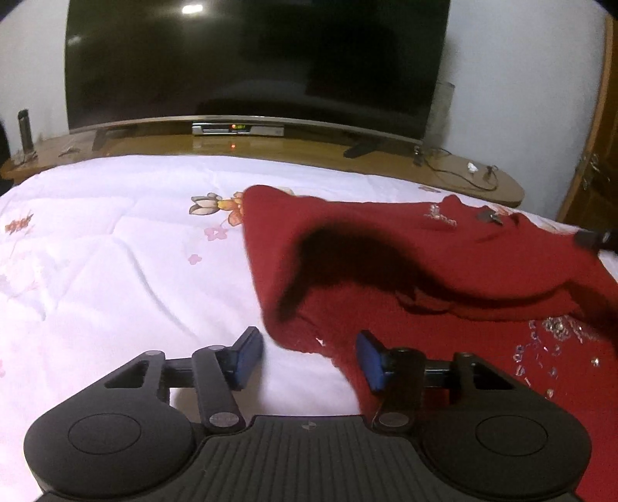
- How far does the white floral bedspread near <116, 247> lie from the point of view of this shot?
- Roughly 170 mm.
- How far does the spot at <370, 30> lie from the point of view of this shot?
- Roughly 524 mm.
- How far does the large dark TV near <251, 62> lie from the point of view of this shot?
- Roughly 584 mm.
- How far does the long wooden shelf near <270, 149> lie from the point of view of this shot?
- Roughly 666 mm.
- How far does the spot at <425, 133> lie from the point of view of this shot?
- Roughly 693 mm.
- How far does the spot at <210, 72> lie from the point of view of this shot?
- Roughly 595 mm.
